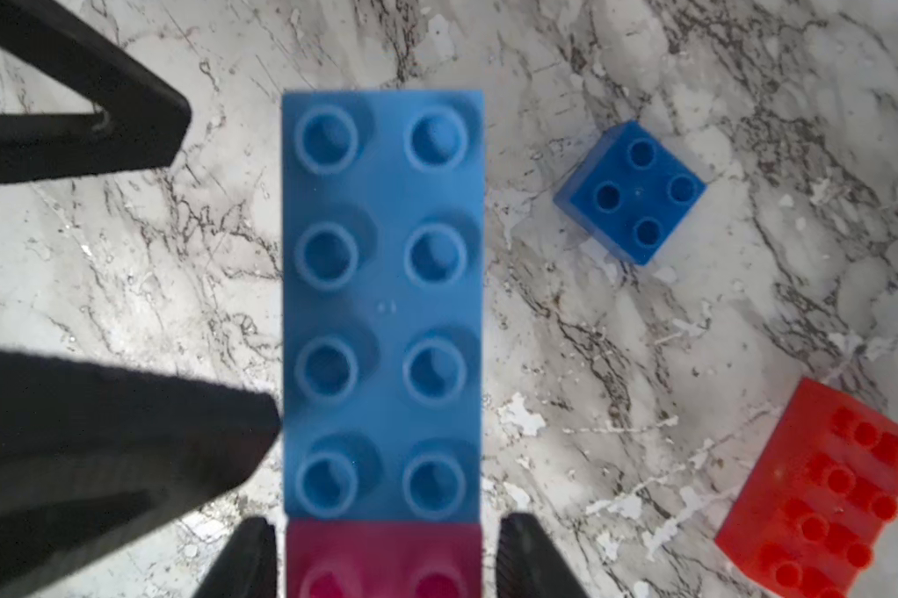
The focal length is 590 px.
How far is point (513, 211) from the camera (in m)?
0.206
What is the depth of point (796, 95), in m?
0.203
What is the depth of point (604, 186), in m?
0.186
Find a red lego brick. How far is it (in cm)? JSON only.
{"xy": [815, 505], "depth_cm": 18.8}
